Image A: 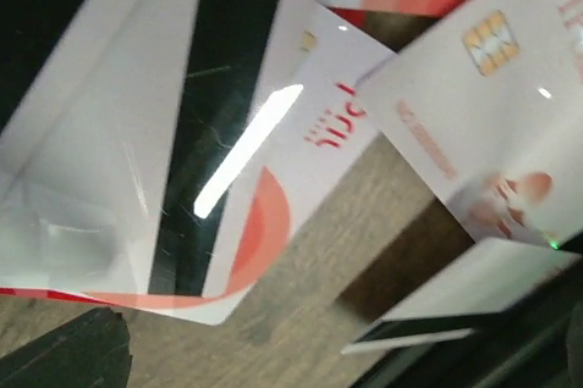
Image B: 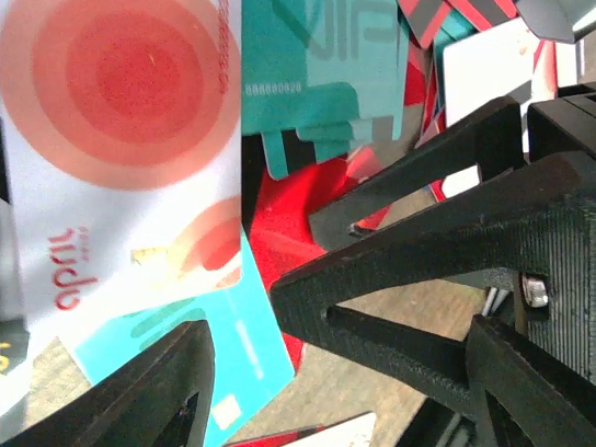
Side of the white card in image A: right.
